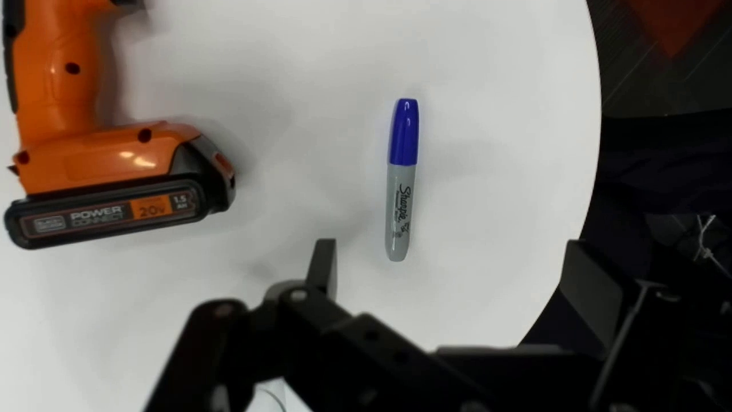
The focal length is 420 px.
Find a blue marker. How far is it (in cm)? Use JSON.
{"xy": [405, 129], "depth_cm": 31.2}
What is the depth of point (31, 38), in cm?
22.1
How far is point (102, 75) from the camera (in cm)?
24.8
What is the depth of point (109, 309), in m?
0.324
